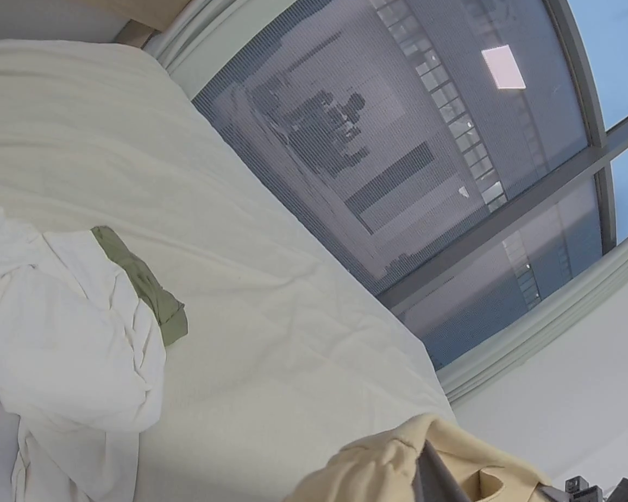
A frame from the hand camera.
- Tell me if pixel <208, 106> is beyond 2 meters from the camera. (Y/N)
= N
- Tell me if pixel <169, 458> is beyond 0.2 meters from the camera. (Y/N)
= Y
- Tell me if pixel <345, 394> is beyond 0.8 meters from the camera. (Y/N)
= N
- Tell me if pixel <310, 105> is beyond 2 meters from the camera. (Y/N)
= N
- Tell me if pixel <186, 256> is beyond 0.96 meters from the camera. (Y/N)
= N
- Tell me if pixel <443, 241> is beyond 3 meters from the camera. (Y/N)
= N
